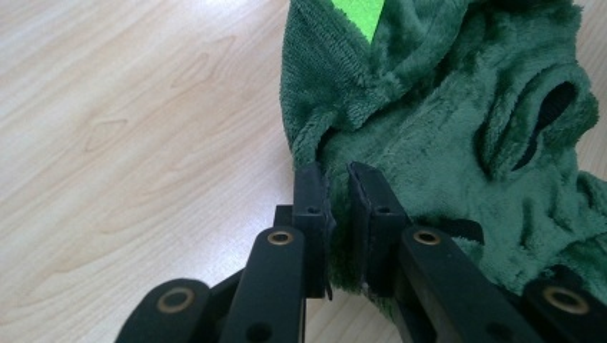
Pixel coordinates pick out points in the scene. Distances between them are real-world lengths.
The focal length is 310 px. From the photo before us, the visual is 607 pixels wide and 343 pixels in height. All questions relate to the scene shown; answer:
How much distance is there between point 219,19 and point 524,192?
229 millimetres

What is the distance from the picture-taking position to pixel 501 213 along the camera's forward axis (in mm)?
119

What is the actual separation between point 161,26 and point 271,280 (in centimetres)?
24.0

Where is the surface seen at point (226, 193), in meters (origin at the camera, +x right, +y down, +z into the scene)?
(-0.047, 0.014, 0.192)

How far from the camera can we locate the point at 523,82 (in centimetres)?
11.4

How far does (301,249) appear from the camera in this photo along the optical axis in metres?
0.068

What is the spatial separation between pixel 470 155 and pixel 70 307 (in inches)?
8.33

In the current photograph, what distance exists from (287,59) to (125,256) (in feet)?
0.484

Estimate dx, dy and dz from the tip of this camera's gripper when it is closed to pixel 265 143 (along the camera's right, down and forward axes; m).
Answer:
(-0.035, -0.025, 0.092)

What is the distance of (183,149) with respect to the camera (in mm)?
201

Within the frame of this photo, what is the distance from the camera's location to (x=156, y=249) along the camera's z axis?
0.179 metres

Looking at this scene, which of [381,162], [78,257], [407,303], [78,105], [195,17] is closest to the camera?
[407,303]

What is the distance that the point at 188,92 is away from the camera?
21.5 centimetres

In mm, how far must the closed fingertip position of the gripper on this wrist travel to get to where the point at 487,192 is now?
62

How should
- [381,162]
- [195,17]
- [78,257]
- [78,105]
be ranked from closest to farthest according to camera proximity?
[381,162] → [78,257] → [78,105] → [195,17]

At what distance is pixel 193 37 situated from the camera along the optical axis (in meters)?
0.231

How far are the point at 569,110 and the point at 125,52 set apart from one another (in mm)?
262

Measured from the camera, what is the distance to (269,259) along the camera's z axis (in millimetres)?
65

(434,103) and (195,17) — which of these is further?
(195,17)

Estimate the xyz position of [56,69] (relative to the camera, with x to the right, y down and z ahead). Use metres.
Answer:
(-0.172, -0.071, 0.216)

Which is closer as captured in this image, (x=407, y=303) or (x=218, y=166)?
(x=407, y=303)

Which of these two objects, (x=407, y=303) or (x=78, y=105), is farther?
(x=78, y=105)

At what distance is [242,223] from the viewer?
187mm

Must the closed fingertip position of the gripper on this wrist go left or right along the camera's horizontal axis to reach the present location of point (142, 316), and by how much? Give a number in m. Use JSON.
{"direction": "left", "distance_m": 0.038}

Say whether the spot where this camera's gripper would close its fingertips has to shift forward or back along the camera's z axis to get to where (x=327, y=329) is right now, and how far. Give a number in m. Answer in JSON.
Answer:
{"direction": "forward", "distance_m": 0.057}

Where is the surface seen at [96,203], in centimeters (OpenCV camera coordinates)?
(-12.4, 2.0, 18.6)

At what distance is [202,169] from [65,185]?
0.083m
